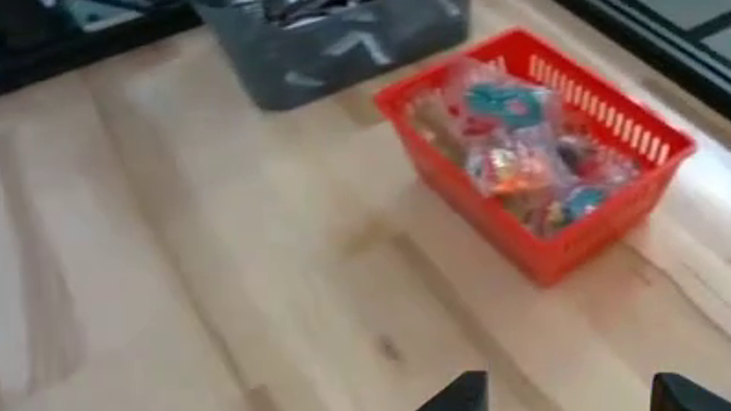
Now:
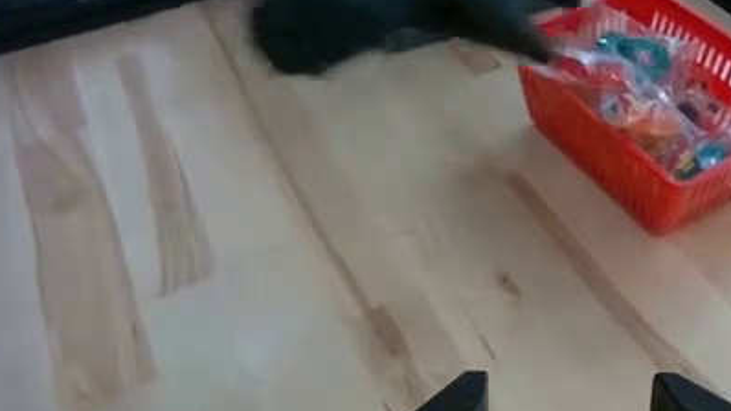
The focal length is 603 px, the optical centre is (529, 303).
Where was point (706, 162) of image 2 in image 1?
[580, 210]
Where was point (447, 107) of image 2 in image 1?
[333, 166]
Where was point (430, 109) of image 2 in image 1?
[316, 169]
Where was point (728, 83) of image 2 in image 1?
[605, 126]
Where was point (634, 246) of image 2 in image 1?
[521, 299]
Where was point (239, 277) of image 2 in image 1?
[114, 368]
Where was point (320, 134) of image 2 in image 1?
[202, 205]
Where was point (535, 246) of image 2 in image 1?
[419, 308]
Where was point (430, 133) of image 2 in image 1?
[315, 195]
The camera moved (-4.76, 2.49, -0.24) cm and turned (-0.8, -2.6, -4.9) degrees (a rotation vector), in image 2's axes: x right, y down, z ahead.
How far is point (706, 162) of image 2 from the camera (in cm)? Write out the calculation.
In image 1: (580, 210)
Lens distortion: small
Corrected for the turn = (580, 210) rotated by (0.8, 2.6, 4.9) degrees = (616, 207)
Disparity in x = 616 - 706 = -90 px
Pixels from centre = 616 - 529 = 87 px
Depth = (focal length * move right - pixels from centre * move ahead) / disparity = (603 * (-4.76) - 87 * (-0.24)) / (-90) = (-2870.28 - (-20.88)) / (-90) = -2849.4 / (-90) = 31.7 cm
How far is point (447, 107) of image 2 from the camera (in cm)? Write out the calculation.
In image 1: (333, 166)
Lens distortion: small
Corrected for the turn = (333, 166) rotated by (0.8, 2.6, 4.9) degrees = (375, 144)
Disparity in x = 375 - 447 = -72 px
Pixels from centre = 375 - 529 = -154 px
Depth = (focal length * move right - pixels from centre * move ahead) / disparity = (603 * (-4.76) - (-154) * (-0.24)) / (-72) = (-2870.28 - 36.96) / (-72) = -2907.24 / (-72) = 40.4 cm
